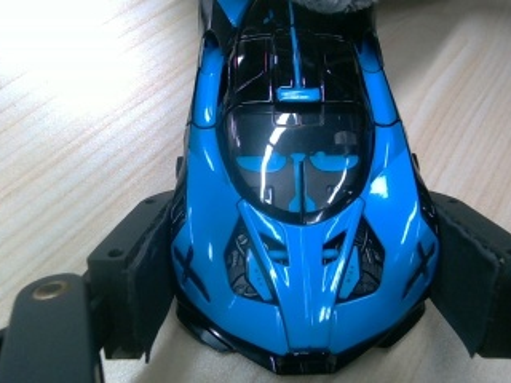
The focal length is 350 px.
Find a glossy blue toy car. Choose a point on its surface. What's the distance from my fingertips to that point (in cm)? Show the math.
Where the fingertips would meet: at (293, 214), depth ≈ 11.4 cm
Glossy blue toy car: at (304, 227), depth ≈ 7.7 cm
Ahead = object depth − fingertip depth = 7.7 − 11.4 = -3.7 cm
Right of the fingertips ≈ -0.1 cm
Down from the fingertips ≈ 0.0 cm
Straight-line distance = √(ahead² + right² + down²) = √((-3.7)² + (-0.1)² + 0.0²) = 3.7 cm
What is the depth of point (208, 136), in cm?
8.7
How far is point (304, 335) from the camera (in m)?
0.070
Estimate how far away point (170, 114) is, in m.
0.135
